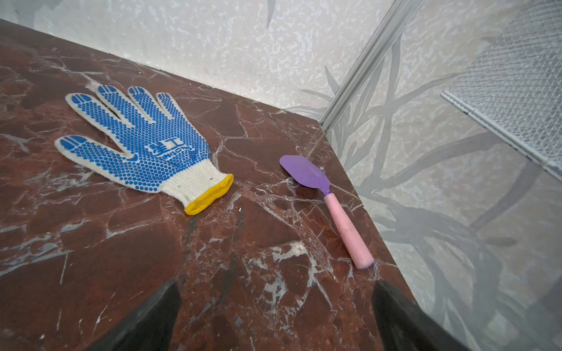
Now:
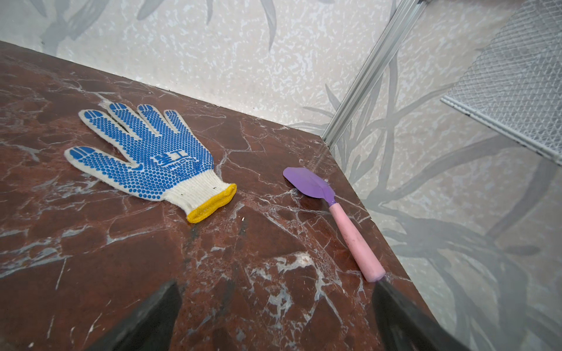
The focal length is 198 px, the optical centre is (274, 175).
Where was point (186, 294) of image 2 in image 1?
[187, 284]
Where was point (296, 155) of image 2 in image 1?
[293, 142]
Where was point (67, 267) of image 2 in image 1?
[69, 261]
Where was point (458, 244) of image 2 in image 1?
[443, 233]
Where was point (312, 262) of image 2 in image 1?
[306, 251]
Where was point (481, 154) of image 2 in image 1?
[474, 149]
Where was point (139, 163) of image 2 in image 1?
[133, 153]
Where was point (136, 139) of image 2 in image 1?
[129, 127]
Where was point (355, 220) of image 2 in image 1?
[348, 208]
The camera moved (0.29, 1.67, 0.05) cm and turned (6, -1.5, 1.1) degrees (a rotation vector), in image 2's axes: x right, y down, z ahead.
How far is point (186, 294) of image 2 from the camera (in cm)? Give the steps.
Same point in image 1: (187, 284)
Lens distortion: small, but non-square pixels can throw off triangulation
Estimated depth ≈ 16.7 cm
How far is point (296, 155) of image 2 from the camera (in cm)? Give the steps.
Same point in image 1: (293, 142)
Lens distortion: small
Corrected for the turn = (293, 142) rotated by (-6, 1.5, -1.1) degrees = (298, 163)
Shift in y = 163 − 155 = 8 px, too small to triangulate
Estimated depth ≈ 40.7 cm
